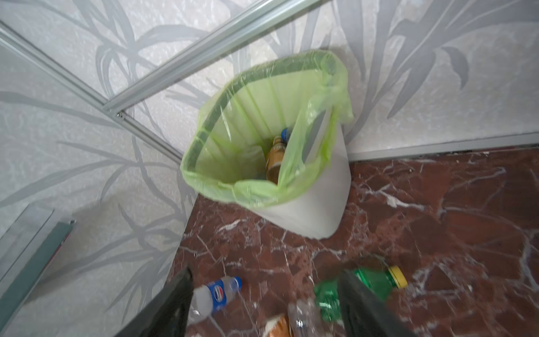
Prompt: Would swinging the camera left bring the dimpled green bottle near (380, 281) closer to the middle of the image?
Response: No.

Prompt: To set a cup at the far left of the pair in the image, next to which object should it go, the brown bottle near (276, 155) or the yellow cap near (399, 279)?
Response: The brown bottle.

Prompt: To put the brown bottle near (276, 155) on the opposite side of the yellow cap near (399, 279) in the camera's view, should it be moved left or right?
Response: Right.

